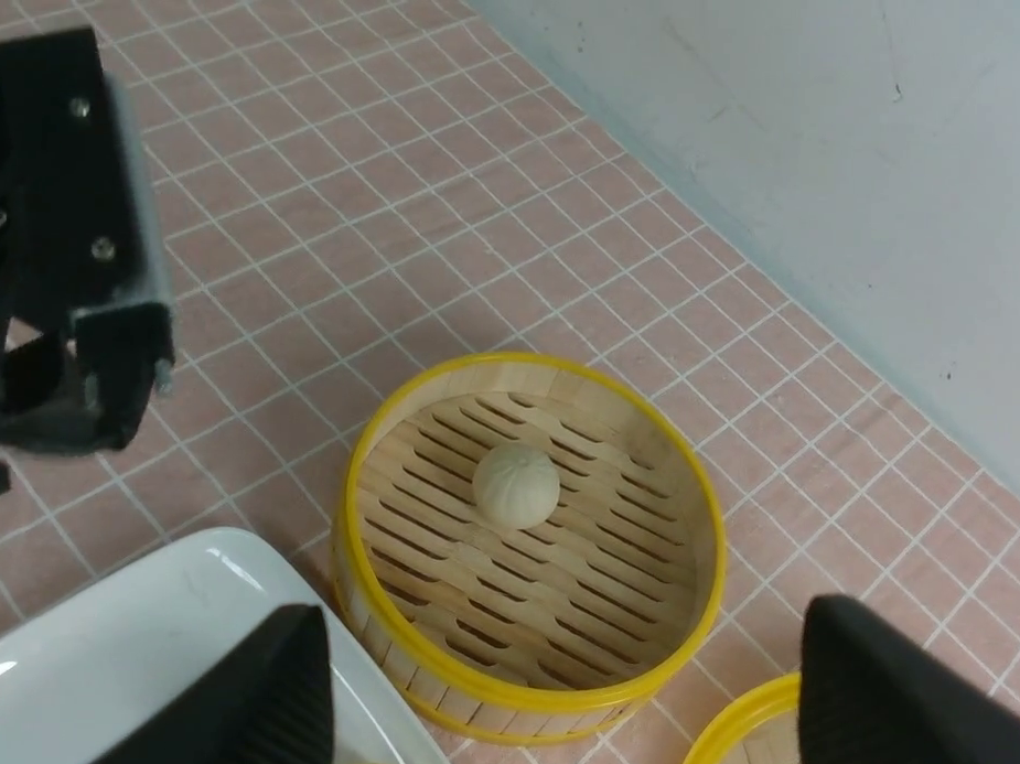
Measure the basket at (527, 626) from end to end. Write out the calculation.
Physical size ~ 22.7 cm
Edge pixels: (399, 389), (648, 698)
Size in the image = sqrt((648 - 399)**2 + (698 - 389)**2) = 397 px
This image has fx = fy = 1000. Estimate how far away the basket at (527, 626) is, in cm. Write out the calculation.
Depth = focal length * physical size / size in the image = 1000 * 22.7 / 397 = 57.2 cm
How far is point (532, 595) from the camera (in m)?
0.58
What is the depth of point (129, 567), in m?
0.54
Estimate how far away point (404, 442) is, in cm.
61.8
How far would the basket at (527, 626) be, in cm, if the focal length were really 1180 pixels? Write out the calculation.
Depth = focal length * physical size / size in the image = 1180 * 22.7 / 397 = 67.5 cm
